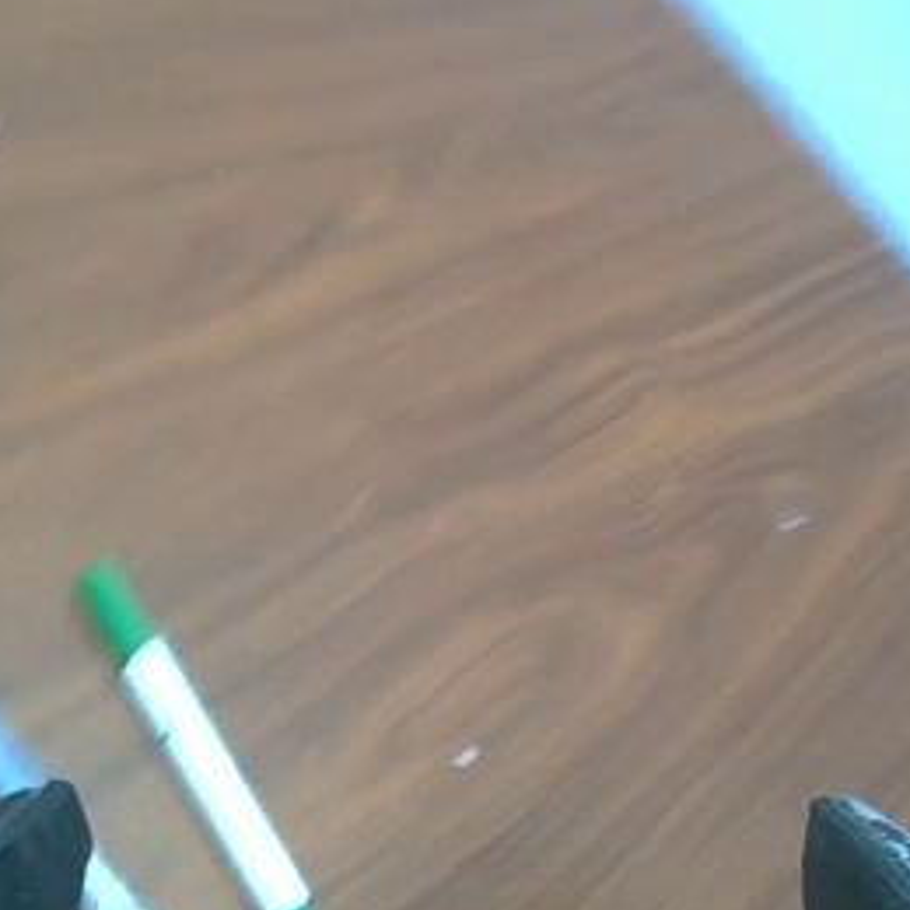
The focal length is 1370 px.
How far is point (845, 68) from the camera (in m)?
0.788
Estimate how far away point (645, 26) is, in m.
0.733
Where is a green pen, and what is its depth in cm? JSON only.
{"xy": [166, 701], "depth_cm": 39.2}
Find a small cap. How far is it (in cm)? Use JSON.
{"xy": [106, 596], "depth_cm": 39.9}
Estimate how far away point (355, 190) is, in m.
0.553
